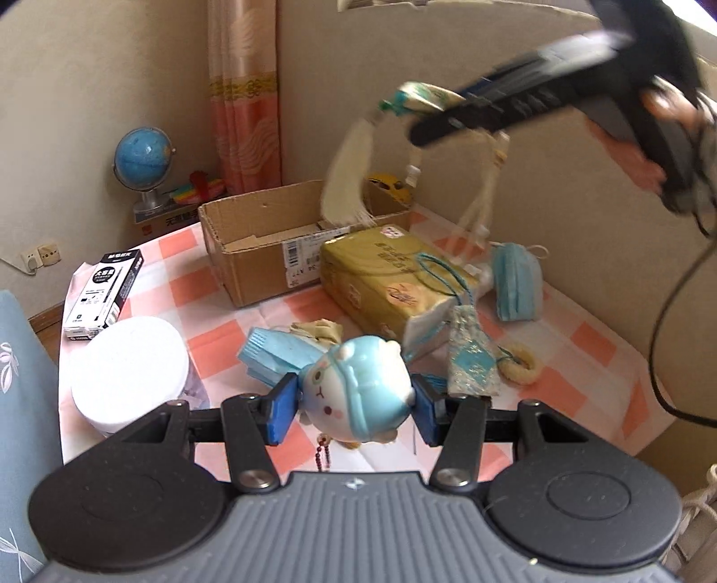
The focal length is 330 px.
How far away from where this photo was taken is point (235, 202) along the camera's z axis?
1.290ft

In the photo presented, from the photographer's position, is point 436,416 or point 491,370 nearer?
point 436,416

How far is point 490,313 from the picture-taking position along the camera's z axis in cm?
34.4

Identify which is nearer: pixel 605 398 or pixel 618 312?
pixel 605 398

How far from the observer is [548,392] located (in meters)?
0.263

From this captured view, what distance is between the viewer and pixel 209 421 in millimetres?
91

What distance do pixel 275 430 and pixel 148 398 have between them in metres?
0.131

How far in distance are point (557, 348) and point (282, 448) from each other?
0.286 m

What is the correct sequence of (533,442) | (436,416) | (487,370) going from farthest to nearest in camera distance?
(487,370) → (436,416) → (533,442)

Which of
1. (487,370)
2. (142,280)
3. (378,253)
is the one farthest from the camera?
(142,280)

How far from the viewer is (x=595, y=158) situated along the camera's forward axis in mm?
287

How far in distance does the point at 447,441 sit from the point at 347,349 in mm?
65

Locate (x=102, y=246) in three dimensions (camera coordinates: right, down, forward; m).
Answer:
(-0.981, -0.212, 1.017)

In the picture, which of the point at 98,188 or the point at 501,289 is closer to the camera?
the point at 501,289

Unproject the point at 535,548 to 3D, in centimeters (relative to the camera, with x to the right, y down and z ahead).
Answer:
(2.9, 4.0, 3.7)

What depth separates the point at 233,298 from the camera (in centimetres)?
32.7

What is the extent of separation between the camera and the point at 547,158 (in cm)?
34.1

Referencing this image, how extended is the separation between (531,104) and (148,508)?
0.190 m

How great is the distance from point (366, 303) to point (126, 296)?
0.977 ft

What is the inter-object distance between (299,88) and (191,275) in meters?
0.607

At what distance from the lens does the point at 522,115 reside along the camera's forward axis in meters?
0.123

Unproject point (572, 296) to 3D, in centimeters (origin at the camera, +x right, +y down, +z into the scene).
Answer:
(29.3, -0.6, 37.8)

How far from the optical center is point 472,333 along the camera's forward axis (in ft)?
0.854
